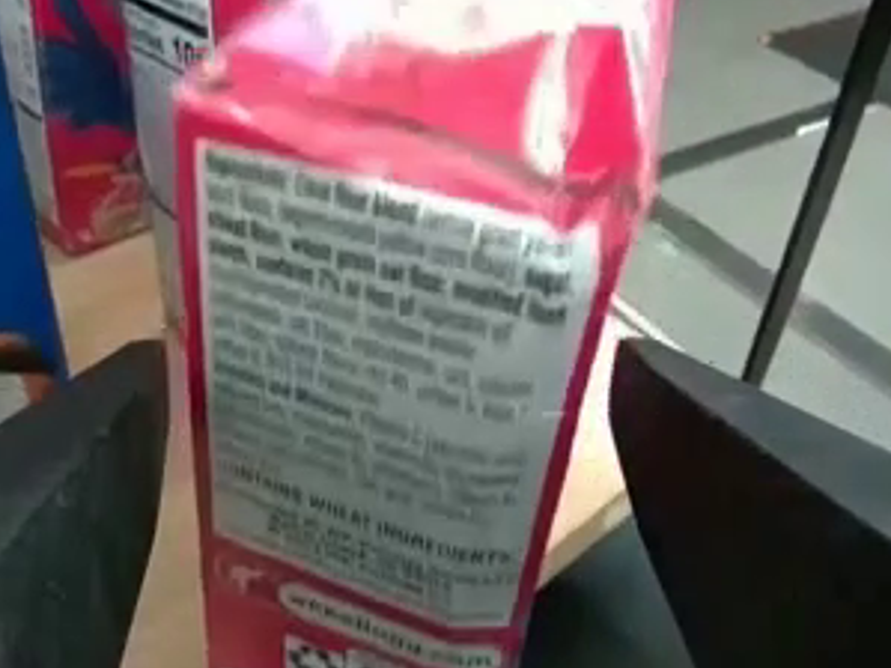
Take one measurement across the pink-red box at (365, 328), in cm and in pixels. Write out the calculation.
Physical size ≈ 3.9 cm
Edges: (181, 311), (596, 350)
Size in the image = sqrt((596 - 181)^2 + (350 - 311)^2) = 417 px
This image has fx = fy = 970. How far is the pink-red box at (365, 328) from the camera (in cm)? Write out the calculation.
Distance from the camera = focal length * physical size / size in the image = 970 * 3.9 / 417 = 9.1 cm
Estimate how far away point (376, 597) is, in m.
0.106
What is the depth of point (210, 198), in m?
0.087
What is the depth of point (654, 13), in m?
0.103
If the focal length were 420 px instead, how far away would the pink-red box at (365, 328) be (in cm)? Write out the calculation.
Distance from the camera = focal length * physical size / size in the image = 420 * 3.9 / 417 = 3.9 cm
